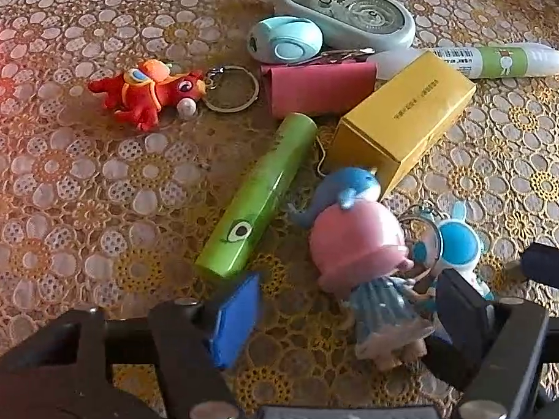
To place the green tube at the white bottle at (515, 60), the robot would have to move it horizontally to the right in the image.
Compared with the green tube, the white bottle is, in distance from the camera, farther.
Vertical direction in the photo, the white bottle to the green tube: down.
